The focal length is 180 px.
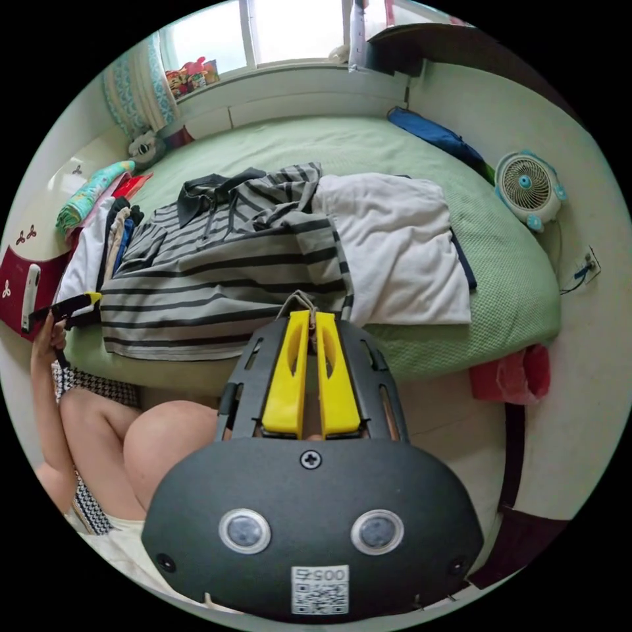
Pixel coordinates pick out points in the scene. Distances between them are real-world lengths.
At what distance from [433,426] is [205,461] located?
2.688 feet

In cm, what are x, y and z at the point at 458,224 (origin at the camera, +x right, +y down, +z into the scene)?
(30.0, -20.5, 29.8)

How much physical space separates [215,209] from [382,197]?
0.35m

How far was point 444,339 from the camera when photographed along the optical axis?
23.8 cm

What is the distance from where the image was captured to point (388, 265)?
0.22 metres

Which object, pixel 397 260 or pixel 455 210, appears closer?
pixel 397 260

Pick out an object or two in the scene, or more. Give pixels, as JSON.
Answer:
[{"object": "bed", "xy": [513, 289]}]

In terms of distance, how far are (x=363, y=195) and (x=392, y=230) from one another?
7.9 centimetres

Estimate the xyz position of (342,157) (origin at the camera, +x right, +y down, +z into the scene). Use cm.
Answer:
(6.7, -47.2, 41.1)

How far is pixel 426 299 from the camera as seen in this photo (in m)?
0.23

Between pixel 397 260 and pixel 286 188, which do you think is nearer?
pixel 397 260

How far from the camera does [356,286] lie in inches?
8.43

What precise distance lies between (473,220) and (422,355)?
0.36m

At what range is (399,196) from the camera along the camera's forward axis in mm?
266

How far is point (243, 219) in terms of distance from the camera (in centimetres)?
31.0

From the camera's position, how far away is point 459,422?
1.867 feet

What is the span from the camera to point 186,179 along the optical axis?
455 mm

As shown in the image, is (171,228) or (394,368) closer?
(394,368)
